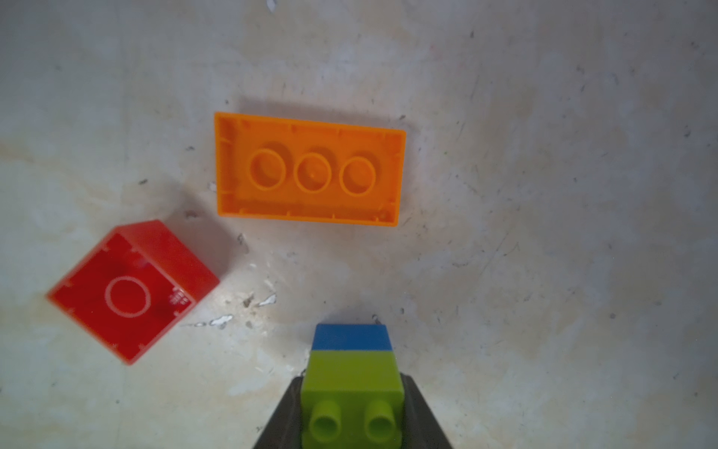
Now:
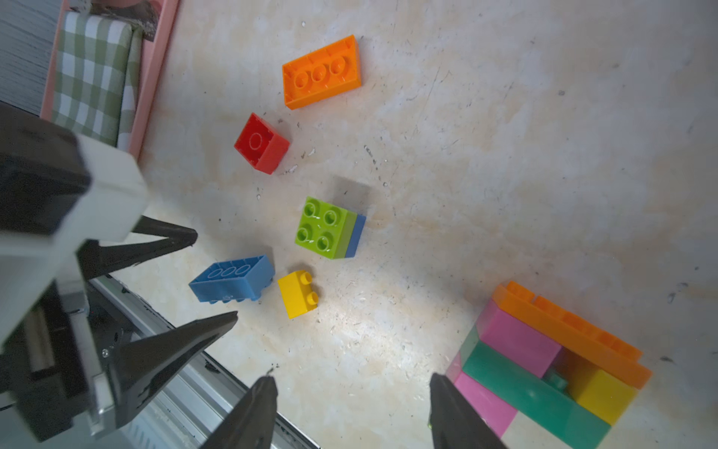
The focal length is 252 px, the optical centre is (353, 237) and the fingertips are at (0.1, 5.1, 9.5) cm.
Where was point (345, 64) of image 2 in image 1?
[374, 178]
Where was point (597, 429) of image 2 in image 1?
out of view
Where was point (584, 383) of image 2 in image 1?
out of view
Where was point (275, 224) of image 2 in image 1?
[173, 413]
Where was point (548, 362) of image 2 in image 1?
out of view
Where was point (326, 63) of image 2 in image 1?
[332, 155]
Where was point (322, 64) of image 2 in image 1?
[321, 152]
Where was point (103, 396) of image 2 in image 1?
out of view
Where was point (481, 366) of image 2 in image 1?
out of view
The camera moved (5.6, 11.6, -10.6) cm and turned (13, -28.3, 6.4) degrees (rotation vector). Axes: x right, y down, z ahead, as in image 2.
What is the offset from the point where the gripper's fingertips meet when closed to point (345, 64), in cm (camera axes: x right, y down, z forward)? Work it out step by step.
Same point in image 1: (374, 178)
Lens distortion: small
Without the rotation = (374, 178) rotated by (-13, 28.3, -6.4) degrees = (509, 222)
Shift in x = 509 - 345 = 164 px
Pixels from centre = 509 - 353 = 156 px
Depth = (focal length * move right - pixels from centre * move ahead) / shift = (252 * 5.6 - 156 * (-10.6)) / 164 = (1411.2 - (-1653.6)) / 164 = 3064.8 / 164 = 18.7 cm
Right of the camera: about -0.6 cm
Down from the camera: about -12.0 cm
Offset = (right, down, depth) - fingertips = (-0.6, -12.0, 18.7) - (0.1, 5.1, 9.5) = (-0.7, -17.1, 9.2) cm
Between the fingers? no
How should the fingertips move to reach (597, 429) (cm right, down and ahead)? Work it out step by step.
Same point in image 1: out of view, so can't triangulate
Depth by eye: about 11.6 cm
Right of the camera: about 11.3 cm
Down from the camera: about 8.3 cm
Offset = (right, down, depth) - fingertips = (11.3, 8.3, 11.6) - (0.1, 5.1, 9.5) = (11.2, 3.2, 2.1) cm
Between the fingers? no
